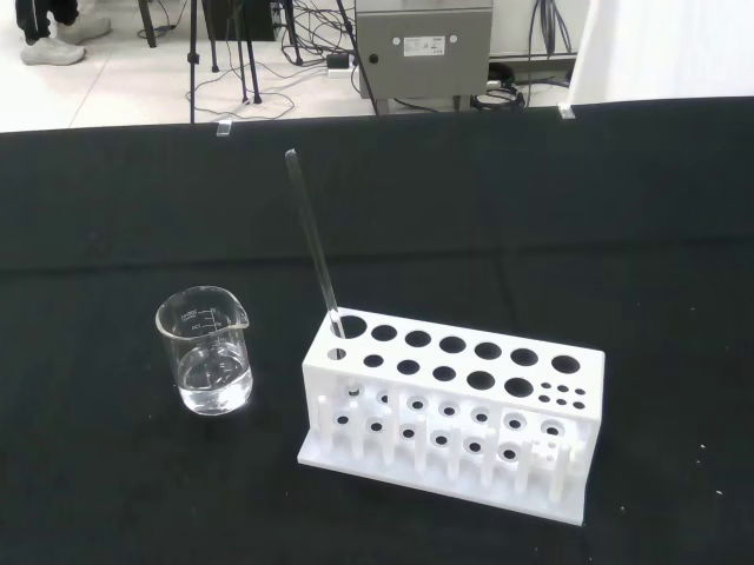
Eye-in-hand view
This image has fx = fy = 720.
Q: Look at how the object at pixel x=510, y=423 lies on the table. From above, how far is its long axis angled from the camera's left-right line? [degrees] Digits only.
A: 15
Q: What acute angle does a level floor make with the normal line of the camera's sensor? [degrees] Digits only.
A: 40
